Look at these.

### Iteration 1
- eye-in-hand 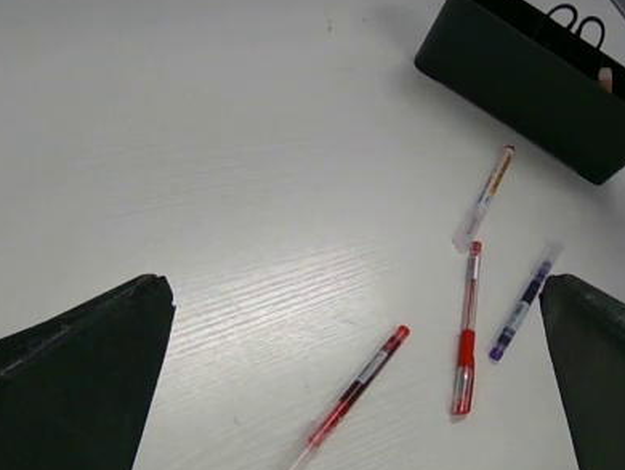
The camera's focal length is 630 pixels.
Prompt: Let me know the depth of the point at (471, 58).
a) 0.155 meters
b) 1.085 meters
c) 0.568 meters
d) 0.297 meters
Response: c) 0.568 meters


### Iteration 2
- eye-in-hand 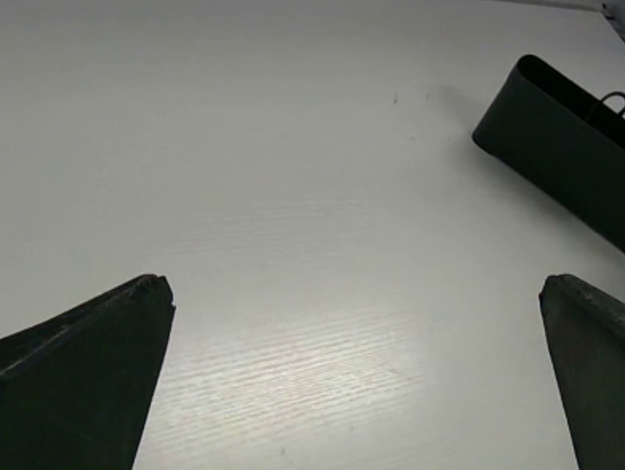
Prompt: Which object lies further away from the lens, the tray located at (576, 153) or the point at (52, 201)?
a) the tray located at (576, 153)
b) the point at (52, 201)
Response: a) the tray located at (576, 153)

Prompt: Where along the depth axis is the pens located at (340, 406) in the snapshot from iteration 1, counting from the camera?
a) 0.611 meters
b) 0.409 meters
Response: b) 0.409 meters

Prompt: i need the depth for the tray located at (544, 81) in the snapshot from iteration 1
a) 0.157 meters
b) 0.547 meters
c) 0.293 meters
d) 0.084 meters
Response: b) 0.547 meters

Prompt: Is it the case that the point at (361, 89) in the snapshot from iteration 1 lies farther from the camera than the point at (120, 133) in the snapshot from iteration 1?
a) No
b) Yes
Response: b) Yes

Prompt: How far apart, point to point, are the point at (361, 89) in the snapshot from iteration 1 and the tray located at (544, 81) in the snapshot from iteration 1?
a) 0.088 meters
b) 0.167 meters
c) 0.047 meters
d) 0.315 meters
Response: b) 0.167 meters

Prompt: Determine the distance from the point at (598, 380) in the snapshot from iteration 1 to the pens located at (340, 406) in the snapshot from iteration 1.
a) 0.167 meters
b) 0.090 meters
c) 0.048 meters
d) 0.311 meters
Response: d) 0.311 meters

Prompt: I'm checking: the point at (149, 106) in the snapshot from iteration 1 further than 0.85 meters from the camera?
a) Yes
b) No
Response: b) No

